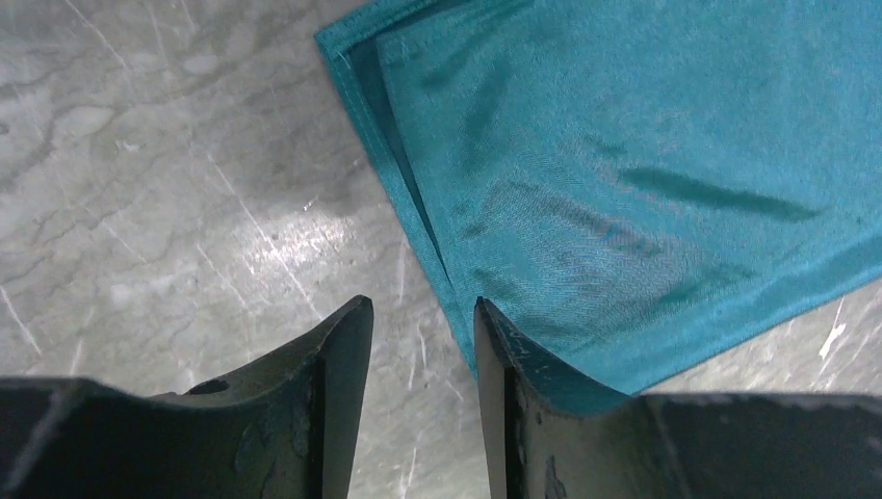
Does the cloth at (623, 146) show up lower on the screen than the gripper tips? No.
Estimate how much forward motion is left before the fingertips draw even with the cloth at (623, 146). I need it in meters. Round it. Approx. 0.08 m.
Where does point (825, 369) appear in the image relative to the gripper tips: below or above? Below.
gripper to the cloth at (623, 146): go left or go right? Right.
